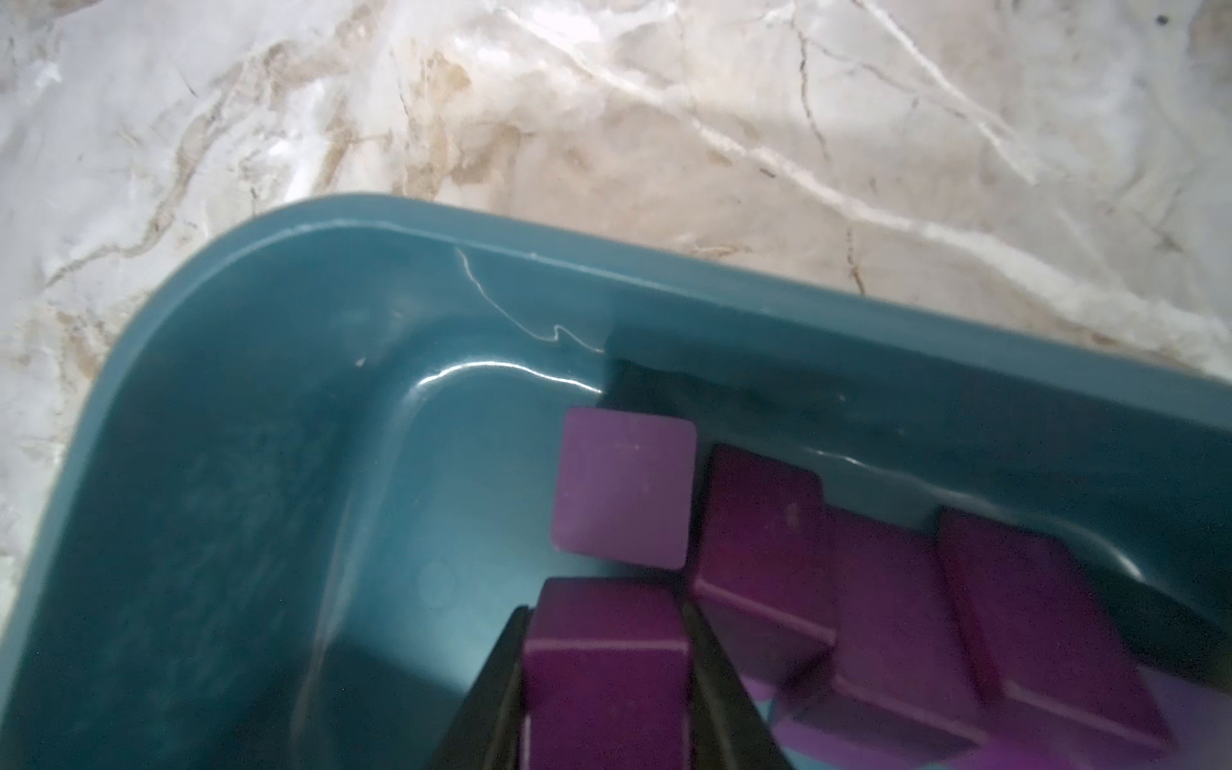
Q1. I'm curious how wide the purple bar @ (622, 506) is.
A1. Approximately 29 millimeters.

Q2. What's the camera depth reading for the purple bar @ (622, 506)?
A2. Approximately 93 millimeters.

